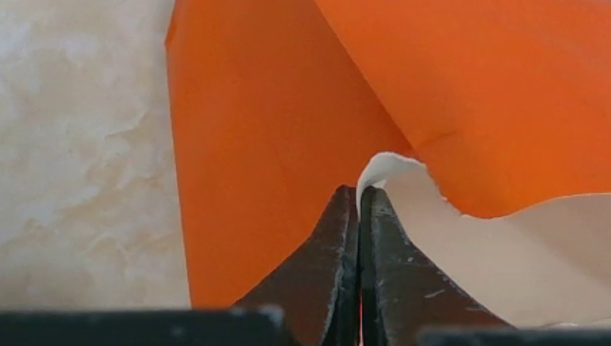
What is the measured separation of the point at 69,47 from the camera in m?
0.340

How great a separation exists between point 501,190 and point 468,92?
1.61 inches

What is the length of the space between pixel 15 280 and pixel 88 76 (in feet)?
0.360

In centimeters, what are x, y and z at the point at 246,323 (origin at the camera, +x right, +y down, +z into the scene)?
(-0.3, 0.8, 3.6)

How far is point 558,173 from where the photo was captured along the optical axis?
0.134m

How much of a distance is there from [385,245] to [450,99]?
0.062 m

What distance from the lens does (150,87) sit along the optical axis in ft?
1.164

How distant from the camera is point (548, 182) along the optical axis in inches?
5.14

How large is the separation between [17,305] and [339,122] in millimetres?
216

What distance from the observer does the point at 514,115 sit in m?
0.152

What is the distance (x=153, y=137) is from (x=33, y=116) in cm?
6.0

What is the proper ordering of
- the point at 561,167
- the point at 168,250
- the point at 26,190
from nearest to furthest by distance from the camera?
the point at 561,167
the point at 26,190
the point at 168,250

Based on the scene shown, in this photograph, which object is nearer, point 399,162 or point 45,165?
point 399,162

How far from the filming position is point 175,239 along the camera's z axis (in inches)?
13.59

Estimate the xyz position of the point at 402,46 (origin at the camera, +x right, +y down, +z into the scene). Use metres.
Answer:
(0.028, -0.037, 0.176)

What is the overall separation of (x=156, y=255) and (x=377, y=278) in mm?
264

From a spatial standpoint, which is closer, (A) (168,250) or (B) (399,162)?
(B) (399,162)

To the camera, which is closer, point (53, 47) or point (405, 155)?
point (405, 155)

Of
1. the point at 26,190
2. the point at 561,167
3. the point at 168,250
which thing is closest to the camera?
the point at 561,167

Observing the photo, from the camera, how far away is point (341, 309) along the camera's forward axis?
8.2 centimetres

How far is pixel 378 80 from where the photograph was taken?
16.3cm

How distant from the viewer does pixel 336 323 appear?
2.94 inches

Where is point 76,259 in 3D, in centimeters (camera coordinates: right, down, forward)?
(-11.4, 4.3, 32.4)
